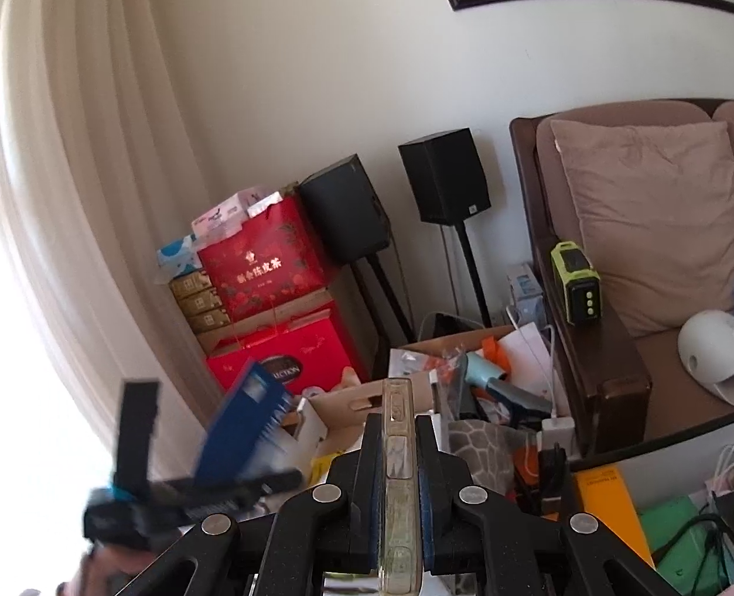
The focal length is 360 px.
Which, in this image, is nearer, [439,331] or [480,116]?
[480,116]

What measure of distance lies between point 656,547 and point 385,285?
836 mm

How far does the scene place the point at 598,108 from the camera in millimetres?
703

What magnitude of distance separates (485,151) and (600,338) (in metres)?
0.678

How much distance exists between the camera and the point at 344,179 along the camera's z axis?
776mm

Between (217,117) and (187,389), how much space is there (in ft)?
2.694

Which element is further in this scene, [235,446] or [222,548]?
[235,446]

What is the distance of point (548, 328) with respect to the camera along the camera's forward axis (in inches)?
28.26

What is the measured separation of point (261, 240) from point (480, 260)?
653mm

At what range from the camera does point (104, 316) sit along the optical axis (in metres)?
0.593

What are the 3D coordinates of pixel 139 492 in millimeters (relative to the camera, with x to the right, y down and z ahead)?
(-150, 119, 173)

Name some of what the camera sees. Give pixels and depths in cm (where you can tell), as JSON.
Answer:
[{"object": "white-walled box", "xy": [699, 433], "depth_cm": 19.1}, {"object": "pale blue hair dryer", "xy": [482, 372], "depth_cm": 68.8}, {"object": "clear phone case", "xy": [397, 497]}, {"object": "brown sofa", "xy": [669, 205], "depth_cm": 57.8}]

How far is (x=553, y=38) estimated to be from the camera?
0.750 metres

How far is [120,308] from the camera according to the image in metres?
0.617

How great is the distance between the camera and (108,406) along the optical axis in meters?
0.548

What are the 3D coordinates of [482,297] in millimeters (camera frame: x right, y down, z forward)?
(331, -6, 1005)

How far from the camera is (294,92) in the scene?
3.111ft

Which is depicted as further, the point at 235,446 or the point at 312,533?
the point at 235,446
